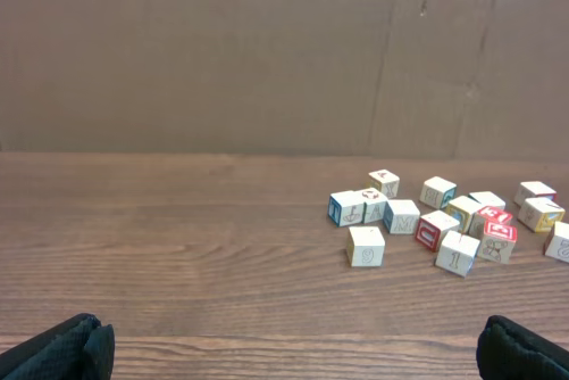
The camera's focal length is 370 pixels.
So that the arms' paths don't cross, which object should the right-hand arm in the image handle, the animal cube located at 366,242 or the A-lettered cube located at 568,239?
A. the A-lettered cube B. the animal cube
A
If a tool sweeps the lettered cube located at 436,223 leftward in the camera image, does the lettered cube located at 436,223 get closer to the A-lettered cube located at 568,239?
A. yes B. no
B
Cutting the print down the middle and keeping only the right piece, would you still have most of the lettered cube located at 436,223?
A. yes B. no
A
